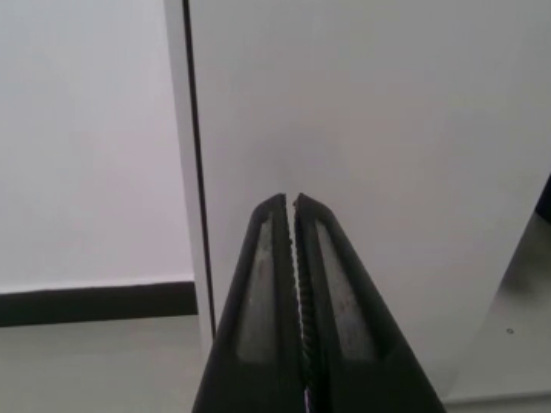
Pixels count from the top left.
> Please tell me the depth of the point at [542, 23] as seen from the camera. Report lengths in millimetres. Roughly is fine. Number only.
265
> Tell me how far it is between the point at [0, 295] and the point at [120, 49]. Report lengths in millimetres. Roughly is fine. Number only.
392
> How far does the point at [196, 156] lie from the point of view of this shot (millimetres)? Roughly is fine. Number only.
272
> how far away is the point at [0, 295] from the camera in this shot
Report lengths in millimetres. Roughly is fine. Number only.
659
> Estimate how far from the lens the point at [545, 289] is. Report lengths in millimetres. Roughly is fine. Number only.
618
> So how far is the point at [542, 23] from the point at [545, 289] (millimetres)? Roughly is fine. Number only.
445
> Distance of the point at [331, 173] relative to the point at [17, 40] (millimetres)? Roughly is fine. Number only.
362
